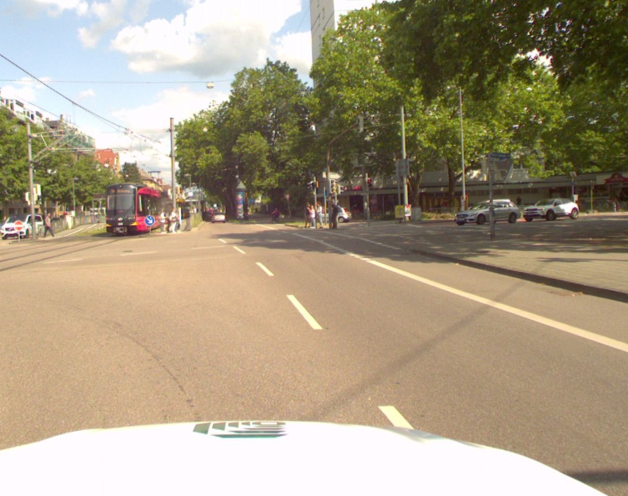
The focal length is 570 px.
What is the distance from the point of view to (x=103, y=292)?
1081 centimetres

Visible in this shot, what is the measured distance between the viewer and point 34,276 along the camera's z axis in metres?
13.6

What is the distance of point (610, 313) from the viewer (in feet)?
29.1

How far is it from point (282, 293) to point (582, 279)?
5.62m

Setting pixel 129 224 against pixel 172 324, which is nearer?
pixel 172 324

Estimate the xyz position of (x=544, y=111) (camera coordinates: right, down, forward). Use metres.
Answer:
(21.11, -12.90, 56.67)

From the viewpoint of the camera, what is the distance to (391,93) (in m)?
48.2

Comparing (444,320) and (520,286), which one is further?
(520,286)

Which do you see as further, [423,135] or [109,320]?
[423,135]

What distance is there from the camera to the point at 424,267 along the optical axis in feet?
49.6

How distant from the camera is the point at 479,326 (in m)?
7.92

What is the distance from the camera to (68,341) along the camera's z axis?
659cm

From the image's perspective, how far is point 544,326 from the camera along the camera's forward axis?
7.87m

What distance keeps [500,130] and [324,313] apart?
2059 inches

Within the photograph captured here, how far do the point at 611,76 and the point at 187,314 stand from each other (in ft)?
97.4

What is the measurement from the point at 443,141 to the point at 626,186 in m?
29.8

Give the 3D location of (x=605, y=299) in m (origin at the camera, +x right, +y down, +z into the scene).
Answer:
(4.63, 0.79, 10.22)

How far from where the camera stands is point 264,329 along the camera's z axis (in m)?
7.63

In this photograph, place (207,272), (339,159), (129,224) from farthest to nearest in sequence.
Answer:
(339,159) > (129,224) > (207,272)

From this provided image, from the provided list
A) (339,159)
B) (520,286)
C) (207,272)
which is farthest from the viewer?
(339,159)

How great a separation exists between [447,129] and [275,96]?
3197cm

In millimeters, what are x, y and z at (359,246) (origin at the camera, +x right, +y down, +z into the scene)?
(1490, -90, 21898)

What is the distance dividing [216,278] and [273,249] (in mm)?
7811
